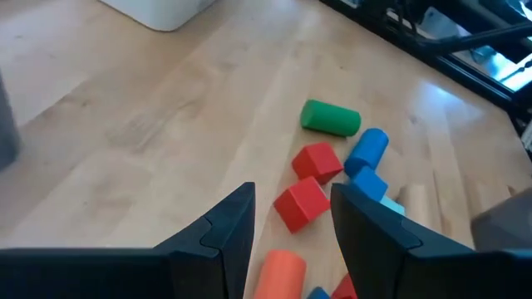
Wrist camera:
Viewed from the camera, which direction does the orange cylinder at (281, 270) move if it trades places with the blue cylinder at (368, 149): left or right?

right

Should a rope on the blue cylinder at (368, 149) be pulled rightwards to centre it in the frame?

no

